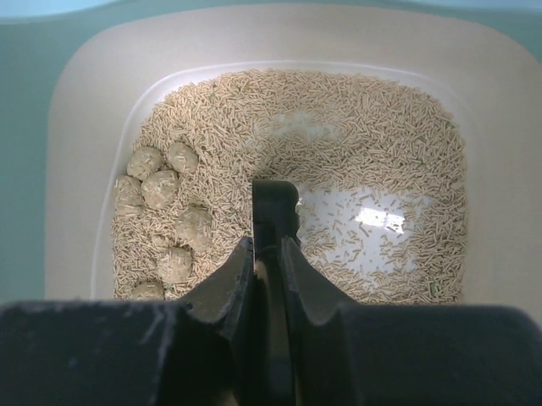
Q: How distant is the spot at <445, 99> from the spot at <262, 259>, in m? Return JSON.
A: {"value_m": 0.191}
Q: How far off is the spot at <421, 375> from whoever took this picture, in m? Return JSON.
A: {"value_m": 0.030}
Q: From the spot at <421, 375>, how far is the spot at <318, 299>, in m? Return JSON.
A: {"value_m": 0.051}
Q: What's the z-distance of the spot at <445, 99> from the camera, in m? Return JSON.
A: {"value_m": 0.236}
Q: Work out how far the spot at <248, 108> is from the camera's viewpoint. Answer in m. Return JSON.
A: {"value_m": 0.270}
